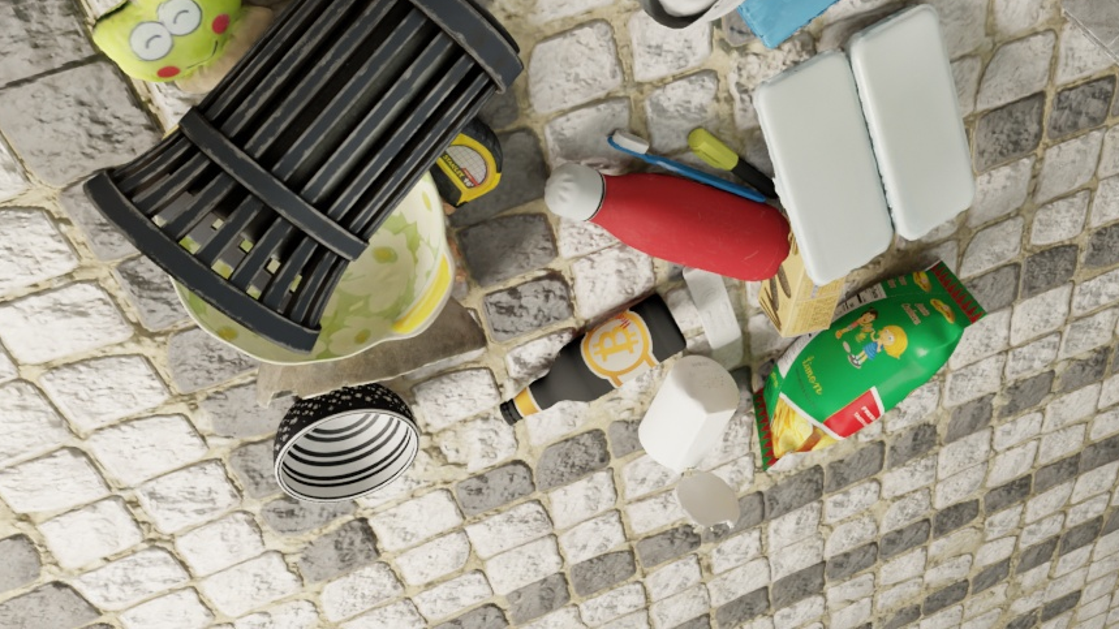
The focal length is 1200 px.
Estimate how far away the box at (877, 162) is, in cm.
102.9
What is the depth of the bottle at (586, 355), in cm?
111.5
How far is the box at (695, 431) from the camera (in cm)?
119.0
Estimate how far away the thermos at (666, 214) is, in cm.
101.6
